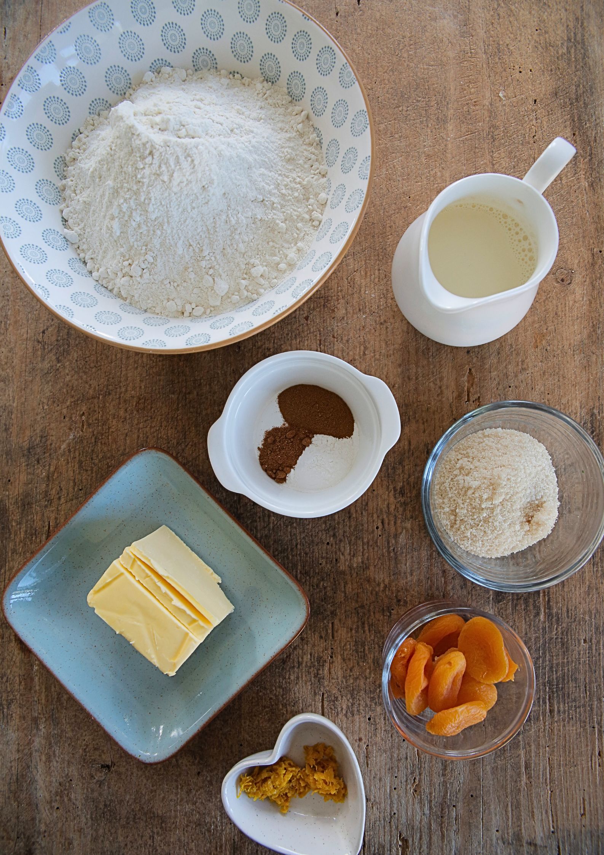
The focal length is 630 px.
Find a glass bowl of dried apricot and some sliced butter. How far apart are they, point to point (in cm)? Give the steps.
Glass bowl of dried apricot: at (455, 681), depth ≈ 36.7 cm
Sliced butter: at (141, 619), depth ≈ 37.8 cm
Difference across the image ≈ 19.0 cm
Depth difference = 37.8 - 36.7 = 1.1 cm
Straight-line distance = sqrt(difference across the image^2 + depth difference^2) = sqrt(19.0^2 + 1.1^2) = 19.0 cm
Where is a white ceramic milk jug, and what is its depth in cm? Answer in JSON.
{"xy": [496, 306], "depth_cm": 32.4}
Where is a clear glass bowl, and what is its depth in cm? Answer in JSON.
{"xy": [496, 715], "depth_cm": 39.8}
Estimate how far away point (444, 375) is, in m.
0.41
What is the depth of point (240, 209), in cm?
34.4
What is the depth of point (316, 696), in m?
0.41
